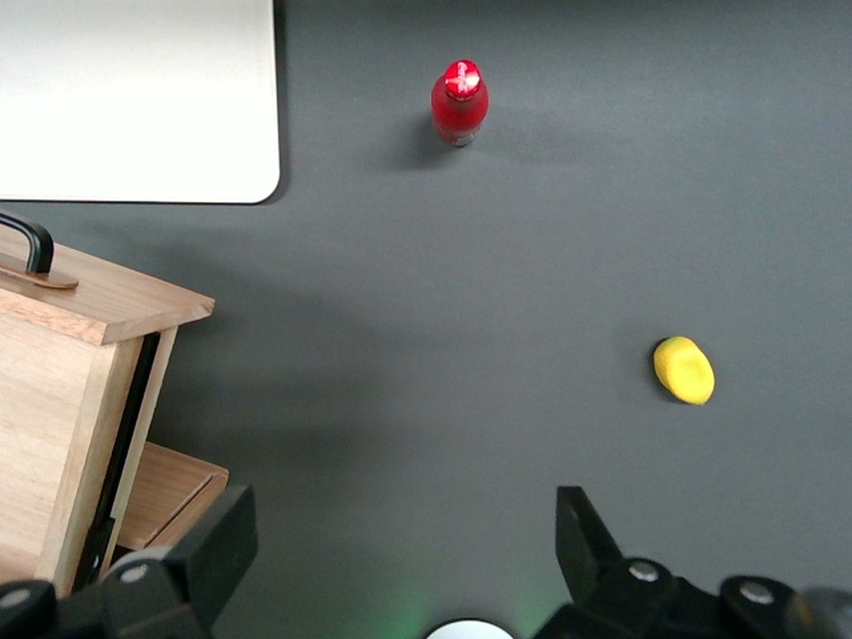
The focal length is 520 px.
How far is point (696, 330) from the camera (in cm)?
60.6
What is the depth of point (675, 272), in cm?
59.3
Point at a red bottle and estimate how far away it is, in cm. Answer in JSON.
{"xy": [459, 101], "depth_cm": 39.7}
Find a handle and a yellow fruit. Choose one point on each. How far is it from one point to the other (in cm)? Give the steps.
Handle: pixel (35, 241), depth ≈ 33.3 cm
Yellow fruit: pixel (682, 368), depth ≈ 57.4 cm
Difference across the image ≈ 55.2 cm
Depth difference = 57.4 − 33.3 = 24.1 cm
Total distance = √(difference across the image² + depth difference²) = √(55.2² + 24.1²) = 60.2 cm
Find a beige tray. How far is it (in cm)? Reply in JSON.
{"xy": [133, 93], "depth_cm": 56.1}
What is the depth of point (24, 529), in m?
0.425
